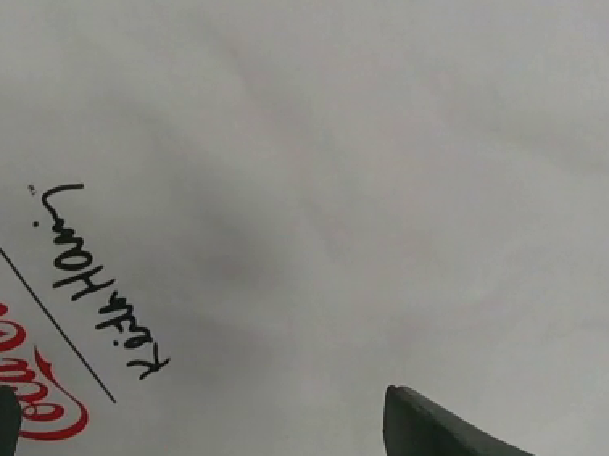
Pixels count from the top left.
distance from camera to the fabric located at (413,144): 20 centimeters
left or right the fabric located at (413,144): right
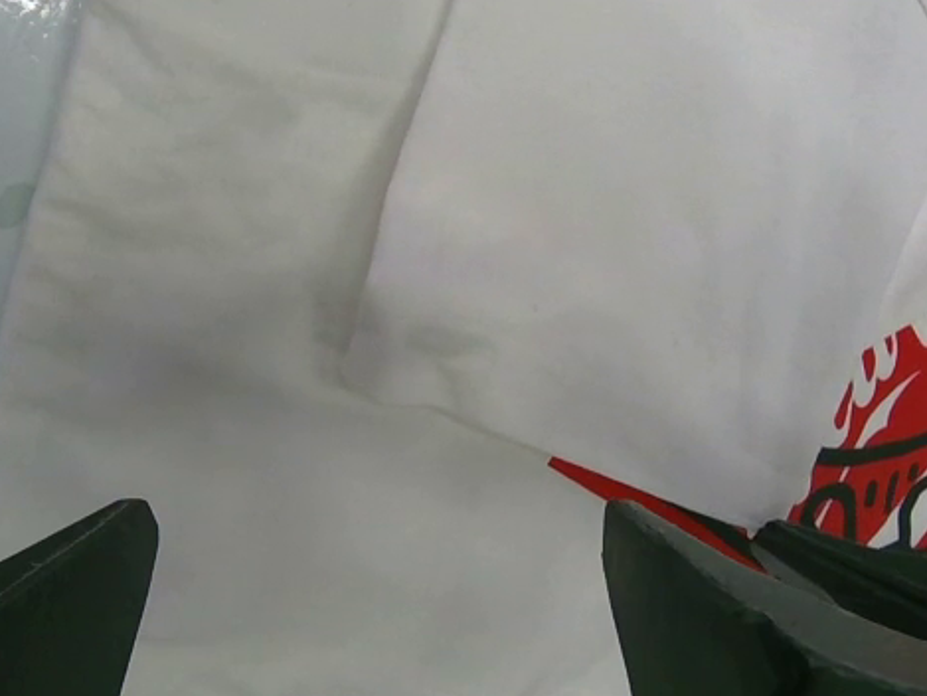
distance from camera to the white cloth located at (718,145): 24 centimeters
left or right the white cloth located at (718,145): right
